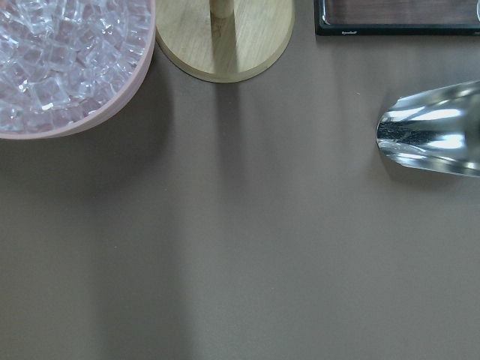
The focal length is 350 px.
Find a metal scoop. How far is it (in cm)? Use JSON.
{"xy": [435, 131], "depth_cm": 35.2}
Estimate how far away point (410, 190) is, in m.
0.370
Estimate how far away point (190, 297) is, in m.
0.353
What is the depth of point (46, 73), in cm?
30.7
